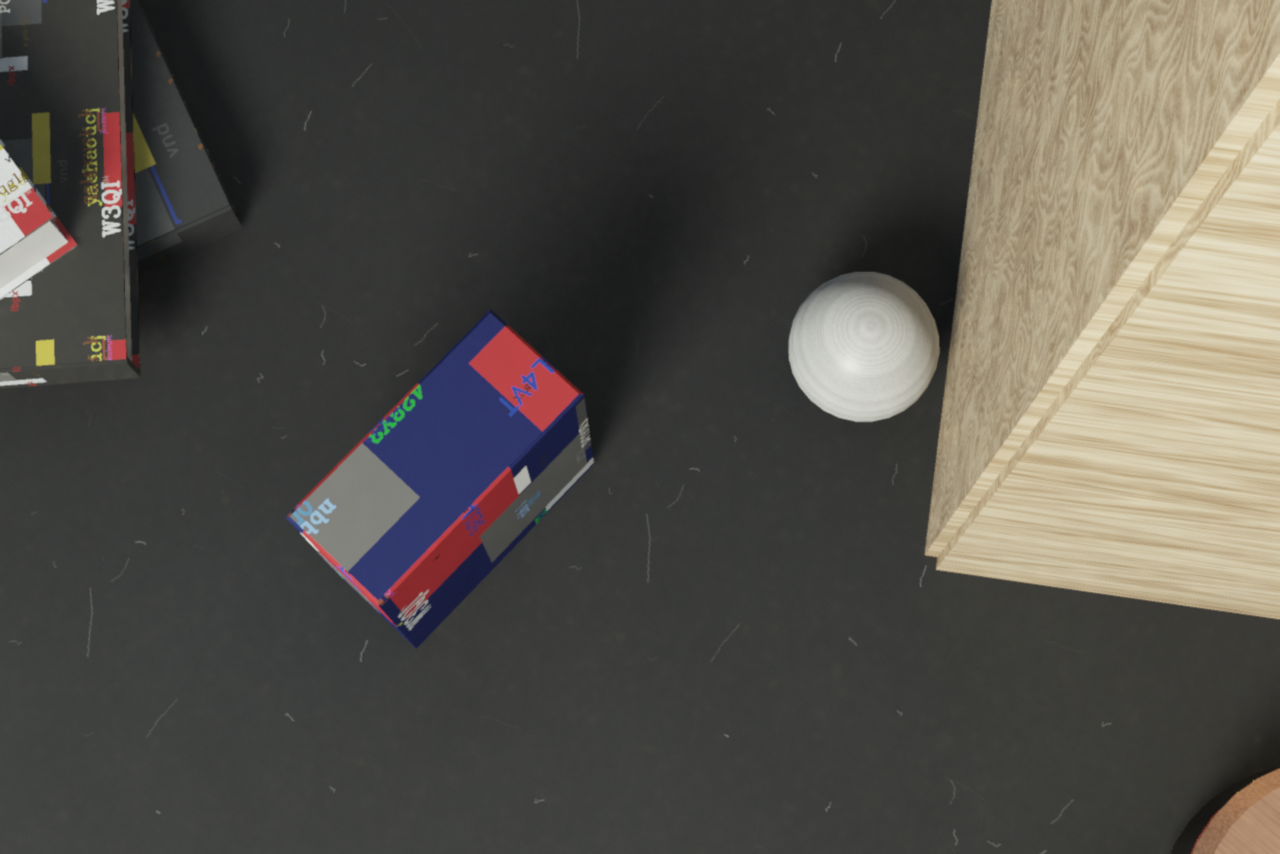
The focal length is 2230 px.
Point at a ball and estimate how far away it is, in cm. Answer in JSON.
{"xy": [863, 346], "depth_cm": 57.2}
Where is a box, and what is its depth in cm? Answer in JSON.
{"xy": [450, 479], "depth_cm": 52.0}
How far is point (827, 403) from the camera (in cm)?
58.4
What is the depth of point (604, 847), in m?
0.583
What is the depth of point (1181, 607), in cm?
59.6
